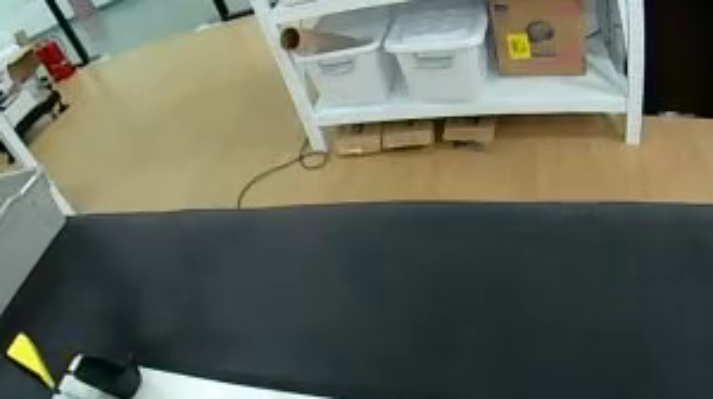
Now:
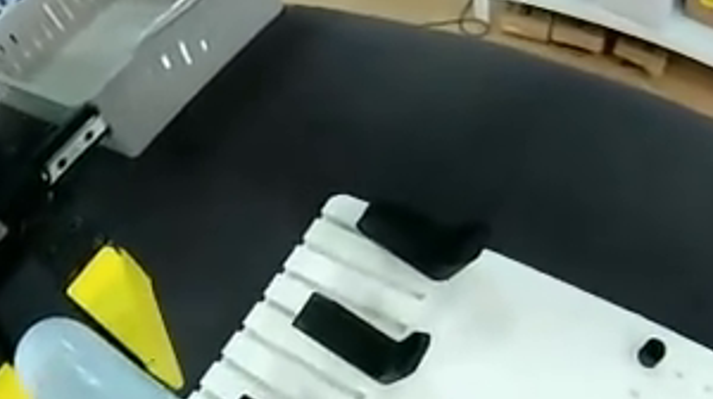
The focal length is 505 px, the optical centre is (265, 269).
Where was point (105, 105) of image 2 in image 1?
out of view
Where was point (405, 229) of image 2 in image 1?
[95, 374]
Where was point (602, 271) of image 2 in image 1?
[245, 367]
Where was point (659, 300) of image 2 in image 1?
[292, 374]
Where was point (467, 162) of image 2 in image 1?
[160, 315]
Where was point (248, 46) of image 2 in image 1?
[42, 258]
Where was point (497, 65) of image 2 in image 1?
[195, 229]
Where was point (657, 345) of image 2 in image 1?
out of view
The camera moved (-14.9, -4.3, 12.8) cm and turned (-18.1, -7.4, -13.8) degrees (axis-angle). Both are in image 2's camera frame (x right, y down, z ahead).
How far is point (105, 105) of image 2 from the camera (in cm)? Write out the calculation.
Match in image 1: out of view, so can't triangulate
Estimated depth ~ 33.9 cm
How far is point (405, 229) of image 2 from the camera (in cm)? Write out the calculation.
Match in image 1: (95, 374)
Lens distortion: too large to triangulate
Estimated depth ~ 24.0 cm
